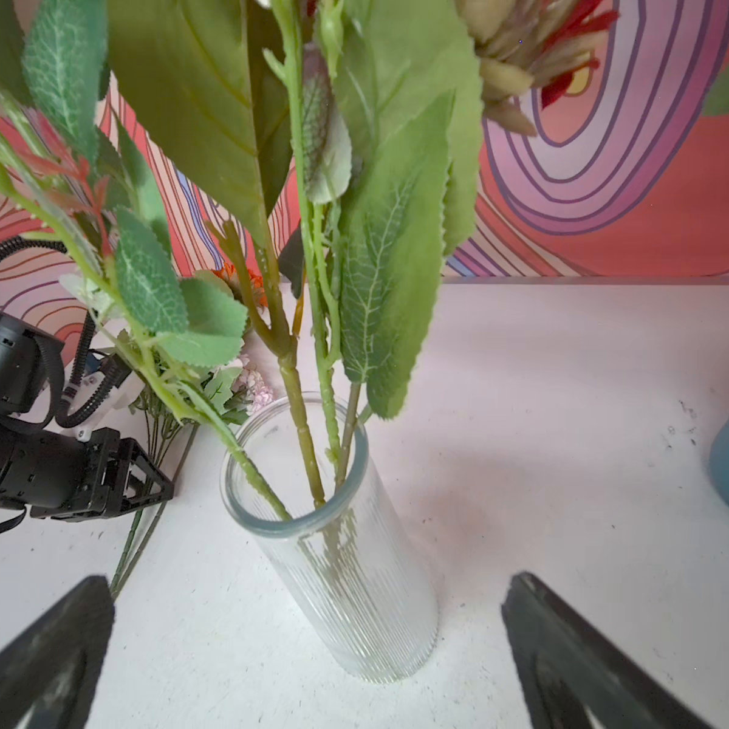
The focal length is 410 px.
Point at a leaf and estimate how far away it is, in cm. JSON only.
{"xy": [146, 279], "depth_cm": 12.0}
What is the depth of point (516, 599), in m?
0.093
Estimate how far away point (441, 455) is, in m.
0.372
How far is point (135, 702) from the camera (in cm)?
31.6
